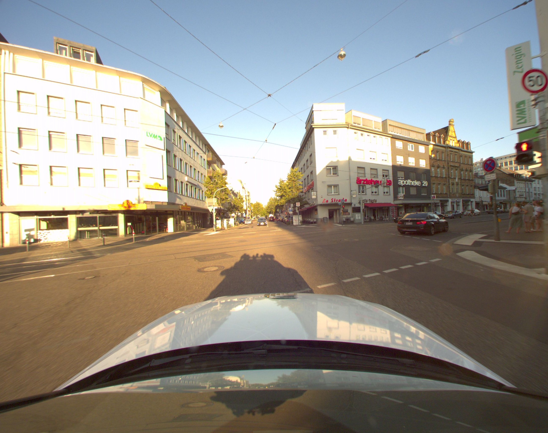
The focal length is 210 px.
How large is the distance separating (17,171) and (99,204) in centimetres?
592

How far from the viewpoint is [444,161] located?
4777 cm

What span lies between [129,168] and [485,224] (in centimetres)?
3505

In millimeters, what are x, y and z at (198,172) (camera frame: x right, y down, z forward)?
(-13583, -7264, 35286)

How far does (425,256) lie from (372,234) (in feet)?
23.0

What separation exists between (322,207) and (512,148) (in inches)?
1134

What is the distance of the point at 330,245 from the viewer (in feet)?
32.3

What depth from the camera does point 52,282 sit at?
5.28m

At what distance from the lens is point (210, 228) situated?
1420 inches

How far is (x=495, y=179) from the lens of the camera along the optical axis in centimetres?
925

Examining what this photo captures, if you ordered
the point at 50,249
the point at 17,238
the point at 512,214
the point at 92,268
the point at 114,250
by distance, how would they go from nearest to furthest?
the point at 92,268 < the point at 114,250 < the point at 512,214 < the point at 50,249 < the point at 17,238

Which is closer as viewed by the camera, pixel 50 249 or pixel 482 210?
pixel 50 249

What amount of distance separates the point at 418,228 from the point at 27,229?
29795 mm

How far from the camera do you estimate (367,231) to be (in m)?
15.9

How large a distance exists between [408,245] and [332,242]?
334cm

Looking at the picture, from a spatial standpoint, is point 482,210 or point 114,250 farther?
point 482,210

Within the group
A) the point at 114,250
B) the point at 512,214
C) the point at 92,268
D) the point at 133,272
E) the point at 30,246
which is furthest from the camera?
the point at 30,246

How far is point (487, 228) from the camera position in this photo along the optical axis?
51.1 feet

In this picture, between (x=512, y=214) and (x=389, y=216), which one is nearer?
(x=512, y=214)

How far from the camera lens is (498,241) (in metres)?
8.92

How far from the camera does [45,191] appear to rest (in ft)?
58.3

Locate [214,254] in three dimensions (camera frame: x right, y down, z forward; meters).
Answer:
(-2.57, 1.57, 8.35)

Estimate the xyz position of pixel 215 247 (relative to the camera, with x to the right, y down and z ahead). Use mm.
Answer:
(-3179, 1633, 10462)
